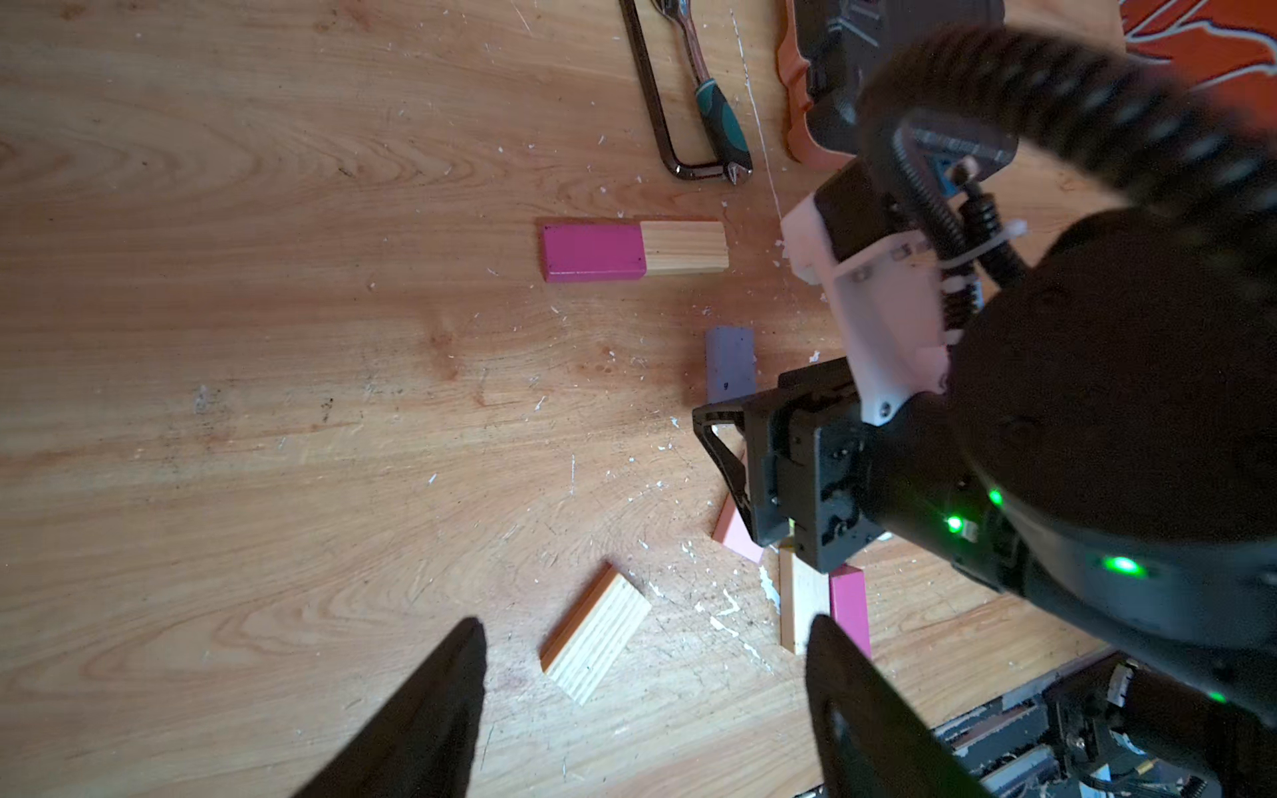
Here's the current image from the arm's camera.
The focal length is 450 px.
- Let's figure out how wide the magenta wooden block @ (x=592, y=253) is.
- 0.032m
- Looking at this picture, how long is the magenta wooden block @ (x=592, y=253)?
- 0.059m
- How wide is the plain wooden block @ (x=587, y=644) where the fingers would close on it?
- 0.034m
